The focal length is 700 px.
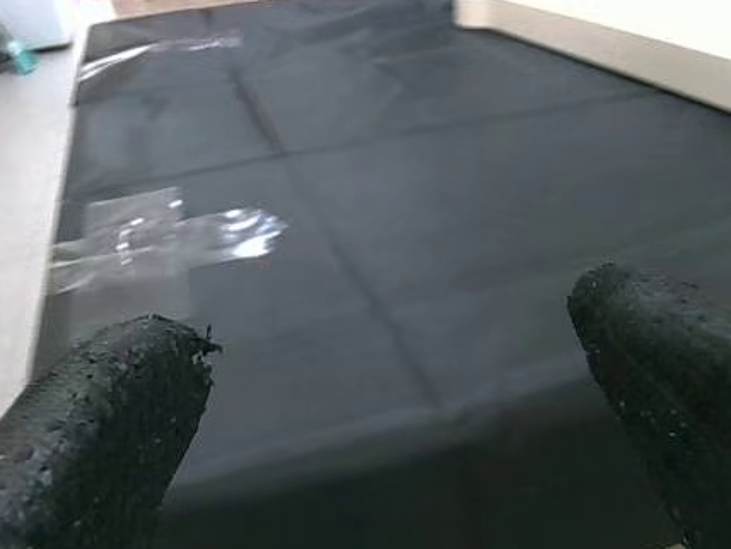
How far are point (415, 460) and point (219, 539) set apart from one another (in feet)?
0.242

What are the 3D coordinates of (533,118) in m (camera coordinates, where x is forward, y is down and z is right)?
(0.506, -0.111, 0.121)

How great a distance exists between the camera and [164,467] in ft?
0.294

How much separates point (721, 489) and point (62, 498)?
0.211ft

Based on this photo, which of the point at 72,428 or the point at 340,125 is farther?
the point at 340,125

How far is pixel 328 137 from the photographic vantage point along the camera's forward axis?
502mm

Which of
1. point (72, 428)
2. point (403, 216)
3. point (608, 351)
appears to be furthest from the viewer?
point (403, 216)

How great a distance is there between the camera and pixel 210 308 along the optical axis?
1.078 ft

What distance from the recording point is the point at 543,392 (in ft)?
0.886

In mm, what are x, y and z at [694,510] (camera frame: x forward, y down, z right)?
(78, 26, 36)

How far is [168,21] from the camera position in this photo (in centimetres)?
87.3

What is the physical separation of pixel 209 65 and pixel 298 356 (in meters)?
0.469

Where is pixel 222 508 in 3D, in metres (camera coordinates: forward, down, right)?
(0.239, 0.080, -0.048)

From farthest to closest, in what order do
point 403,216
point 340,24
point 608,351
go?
1. point 340,24
2. point 403,216
3. point 608,351

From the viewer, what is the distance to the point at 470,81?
588mm

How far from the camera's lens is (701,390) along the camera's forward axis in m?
0.074

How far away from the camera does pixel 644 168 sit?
0.426 meters

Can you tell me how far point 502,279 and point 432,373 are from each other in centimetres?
7.5

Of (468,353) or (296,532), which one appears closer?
(296,532)

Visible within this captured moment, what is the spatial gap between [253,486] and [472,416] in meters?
0.084

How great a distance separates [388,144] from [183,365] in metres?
0.403

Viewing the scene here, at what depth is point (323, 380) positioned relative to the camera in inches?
11.03

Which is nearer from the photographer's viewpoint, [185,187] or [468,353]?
[468,353]
